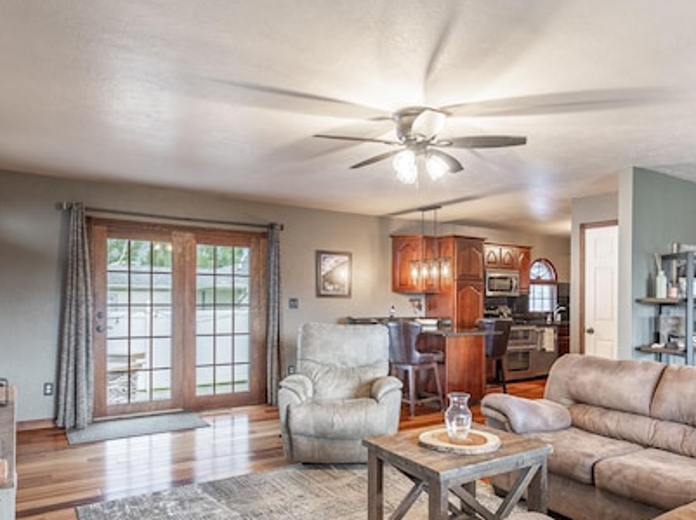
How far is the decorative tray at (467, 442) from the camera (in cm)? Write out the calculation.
Edge pixels: (418, 438), (500, 444)
True span ≈ 36.9 cm
Apparent span = √((500 − 418)² + (444 − 438)²) = 82 px
Focal length ≈ 520 px
Depth = focal length × true span ÷ apparent span = 520 × 36.9 ÷ 82 = 234.0 cm
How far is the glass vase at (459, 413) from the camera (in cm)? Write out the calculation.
Edge pixels: (458, 391), (458, 440)
True span ≈ 22.4 cm
Apparent span = 440 − 391 = 49 px
Depth = focal length × true span ÷ apparent span = 520 × 22.4 ÷ 49 = 237.7 cm
